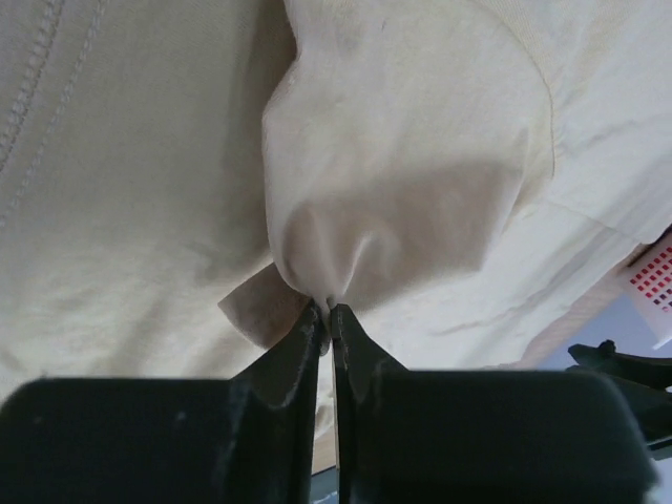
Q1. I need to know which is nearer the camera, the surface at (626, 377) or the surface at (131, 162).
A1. the surface at (131, 162)

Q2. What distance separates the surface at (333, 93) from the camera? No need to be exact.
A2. 122 millimeters

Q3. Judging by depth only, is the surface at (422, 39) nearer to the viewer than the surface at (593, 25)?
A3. yes

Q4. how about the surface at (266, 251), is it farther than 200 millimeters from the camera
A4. no

